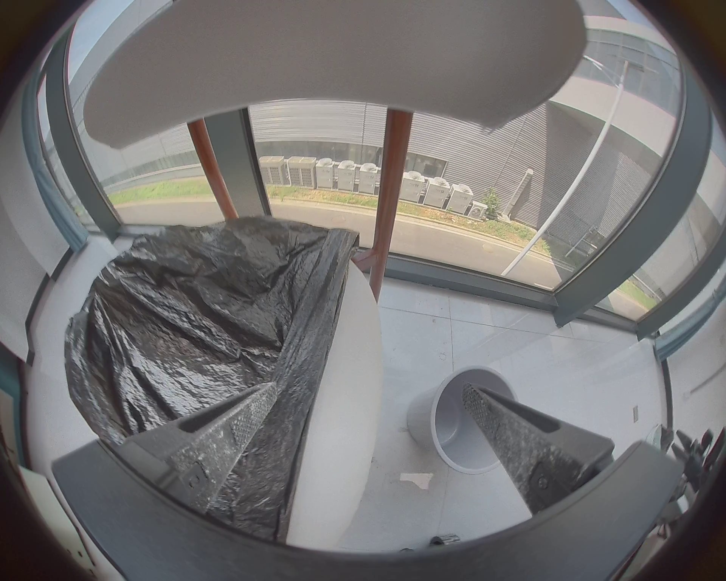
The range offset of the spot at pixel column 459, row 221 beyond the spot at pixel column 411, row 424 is 15.7 centimetres.
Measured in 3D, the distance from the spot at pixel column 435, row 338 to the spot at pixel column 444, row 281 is 24.1 centimetres.
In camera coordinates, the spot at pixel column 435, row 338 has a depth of 67.0 centimetres.
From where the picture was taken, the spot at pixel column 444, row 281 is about 77.0 centimetres away.
